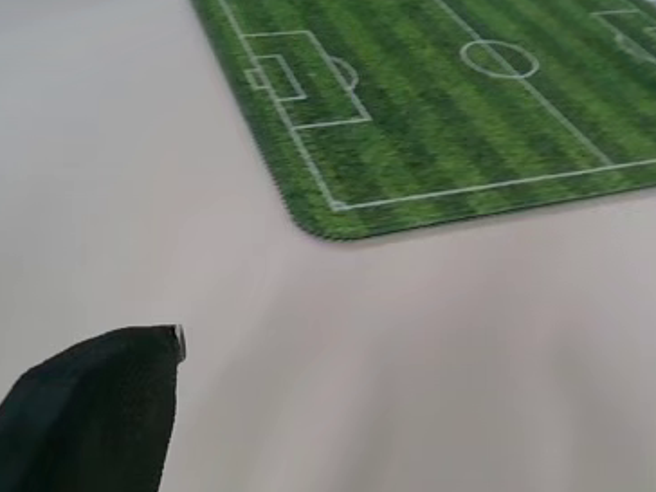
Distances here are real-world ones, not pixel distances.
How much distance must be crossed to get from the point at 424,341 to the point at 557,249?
2.36 inches

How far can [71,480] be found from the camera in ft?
0.230

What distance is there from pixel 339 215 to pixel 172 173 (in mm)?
58

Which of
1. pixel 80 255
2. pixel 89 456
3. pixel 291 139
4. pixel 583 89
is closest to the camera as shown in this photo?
pixel 89 456

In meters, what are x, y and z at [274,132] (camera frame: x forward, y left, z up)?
(0.256, 0.018, 0.039)

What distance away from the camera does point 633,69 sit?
31.0 centimetres

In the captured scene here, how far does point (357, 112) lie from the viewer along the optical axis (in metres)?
0.269

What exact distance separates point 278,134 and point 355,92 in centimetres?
4.3

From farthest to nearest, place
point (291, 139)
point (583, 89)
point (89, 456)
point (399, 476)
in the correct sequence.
1. point (583, 89)
2. point (291, 139)
3. point (399, 476)
4. point (89, 456)

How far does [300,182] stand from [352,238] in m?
0.031

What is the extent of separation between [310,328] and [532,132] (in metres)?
0.130

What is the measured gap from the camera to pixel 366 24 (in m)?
0.332

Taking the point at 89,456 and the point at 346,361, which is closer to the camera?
the point at 89,456

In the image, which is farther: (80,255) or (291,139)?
(291,139)

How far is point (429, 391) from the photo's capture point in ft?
0.552

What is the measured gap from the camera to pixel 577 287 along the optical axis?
0.199m

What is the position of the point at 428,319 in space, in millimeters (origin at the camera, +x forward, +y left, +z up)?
(188, -27, -20)

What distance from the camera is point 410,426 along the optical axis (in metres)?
0.161

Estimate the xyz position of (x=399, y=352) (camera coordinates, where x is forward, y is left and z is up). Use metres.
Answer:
(0.178, -0.018, -0.027)

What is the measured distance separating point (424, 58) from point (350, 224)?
12.1 cm

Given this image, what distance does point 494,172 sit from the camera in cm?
24.2

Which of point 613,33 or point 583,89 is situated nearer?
point 583,89

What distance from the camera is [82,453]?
0.073 meters
